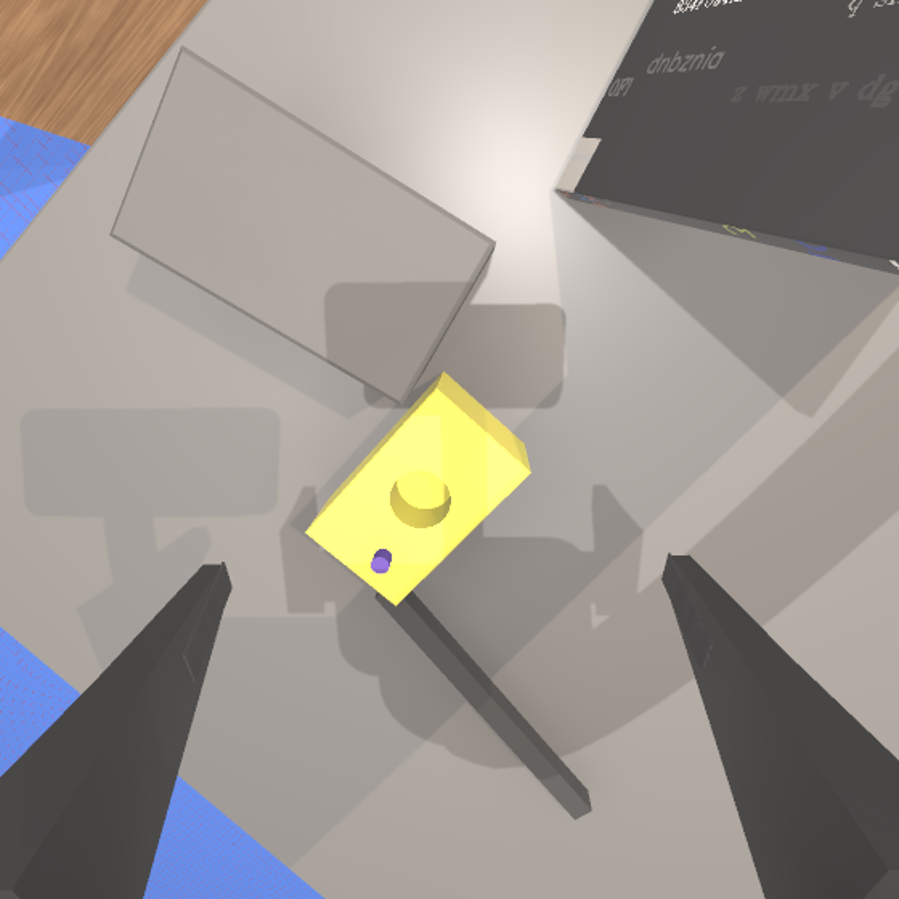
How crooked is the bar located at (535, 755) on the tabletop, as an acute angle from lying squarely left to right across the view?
52 degrees.
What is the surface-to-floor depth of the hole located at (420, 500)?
1.8cm.
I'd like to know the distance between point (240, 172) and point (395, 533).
11.9cm.
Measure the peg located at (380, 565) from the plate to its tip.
0.7cm.
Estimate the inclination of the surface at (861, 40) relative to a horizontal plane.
62 degrees.
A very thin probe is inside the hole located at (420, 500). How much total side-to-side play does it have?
2.1cm.
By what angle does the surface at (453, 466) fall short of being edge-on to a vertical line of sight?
90 degrees.
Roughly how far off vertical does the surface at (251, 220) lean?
90 degrees.
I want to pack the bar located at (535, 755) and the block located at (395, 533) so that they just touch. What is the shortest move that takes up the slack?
0.7cm.
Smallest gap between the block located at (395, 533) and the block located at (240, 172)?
0.5cm.
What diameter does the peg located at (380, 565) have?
0.6cm.
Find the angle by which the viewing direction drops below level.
73 degrees.
